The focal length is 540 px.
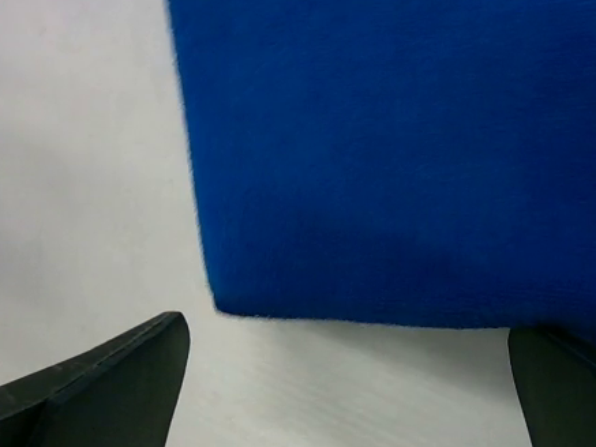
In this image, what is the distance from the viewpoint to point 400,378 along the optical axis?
0.535ft

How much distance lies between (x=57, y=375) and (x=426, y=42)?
3.96 inches

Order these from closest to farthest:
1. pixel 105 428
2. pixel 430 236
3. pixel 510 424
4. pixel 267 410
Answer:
1. pixel 105 428
2. pixel 430 236
3. pixel 510 424
4. pixel 267 410

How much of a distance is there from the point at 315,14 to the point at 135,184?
3.73 inches

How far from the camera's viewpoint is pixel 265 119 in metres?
0.134

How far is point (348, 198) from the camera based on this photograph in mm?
130

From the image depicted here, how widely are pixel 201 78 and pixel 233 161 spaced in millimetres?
22

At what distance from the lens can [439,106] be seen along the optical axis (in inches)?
4.74

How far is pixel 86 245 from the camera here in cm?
21.1

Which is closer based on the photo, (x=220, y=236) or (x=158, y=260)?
(x=220, y=236)

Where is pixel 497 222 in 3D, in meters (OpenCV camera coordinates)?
(0.046, 0.000, 0.121)

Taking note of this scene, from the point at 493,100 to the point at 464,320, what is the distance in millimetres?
53

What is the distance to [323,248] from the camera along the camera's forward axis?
0.135m

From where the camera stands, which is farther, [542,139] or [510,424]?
[510,424]

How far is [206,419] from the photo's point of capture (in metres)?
0.210

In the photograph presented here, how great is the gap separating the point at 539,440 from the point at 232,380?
113 mm

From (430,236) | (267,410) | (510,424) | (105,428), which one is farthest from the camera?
(267,410)

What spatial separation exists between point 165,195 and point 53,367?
87mm

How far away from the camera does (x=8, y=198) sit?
22.4 cm

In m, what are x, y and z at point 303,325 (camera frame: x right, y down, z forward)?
(0.002, 0.033, 0.175)

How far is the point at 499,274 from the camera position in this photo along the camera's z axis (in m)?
0.121

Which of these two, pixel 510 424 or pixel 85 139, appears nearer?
pixel 510 424

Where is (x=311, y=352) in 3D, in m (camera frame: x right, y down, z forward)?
(0.005, 0.043, 0.176)
